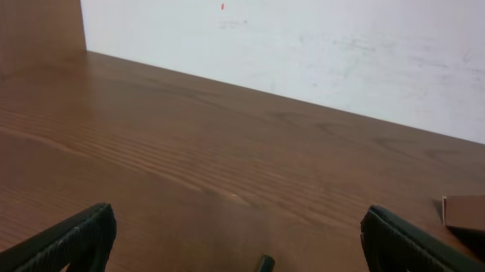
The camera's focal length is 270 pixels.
### remaining TCP advance to the box seen at (x=468, y=213) (metres)?
0.166 meters.

### am i left of the box seen at (x=468, y=213)
Yes.

